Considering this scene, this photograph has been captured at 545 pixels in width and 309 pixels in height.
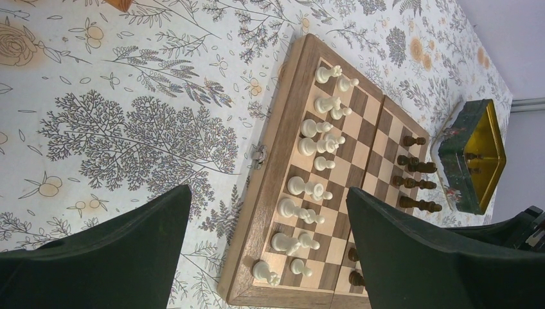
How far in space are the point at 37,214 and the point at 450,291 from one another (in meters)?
0.243

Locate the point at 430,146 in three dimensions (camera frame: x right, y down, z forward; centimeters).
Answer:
(29.4, -2.1, 51.4)

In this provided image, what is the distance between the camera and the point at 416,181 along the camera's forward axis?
0.409 metres

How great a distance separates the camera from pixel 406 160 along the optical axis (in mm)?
402

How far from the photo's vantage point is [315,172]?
0.308 meters

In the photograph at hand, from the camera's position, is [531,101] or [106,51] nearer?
[106,51]

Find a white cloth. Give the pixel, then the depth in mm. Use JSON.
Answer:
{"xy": [97, 84], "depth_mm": 209}

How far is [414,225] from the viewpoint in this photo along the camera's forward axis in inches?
3.56

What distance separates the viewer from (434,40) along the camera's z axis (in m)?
0.507

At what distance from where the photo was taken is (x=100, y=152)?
21.2cm

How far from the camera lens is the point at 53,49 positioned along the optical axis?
0.193 metres

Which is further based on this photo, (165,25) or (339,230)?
(339,230)

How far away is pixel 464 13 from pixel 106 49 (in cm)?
68.5

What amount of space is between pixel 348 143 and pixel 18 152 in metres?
0.305

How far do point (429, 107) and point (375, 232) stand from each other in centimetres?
48.2

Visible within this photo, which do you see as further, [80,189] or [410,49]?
[410,49]

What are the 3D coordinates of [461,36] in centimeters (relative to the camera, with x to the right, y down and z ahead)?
(39.4, -25.4, 57.4)

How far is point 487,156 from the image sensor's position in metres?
0.596
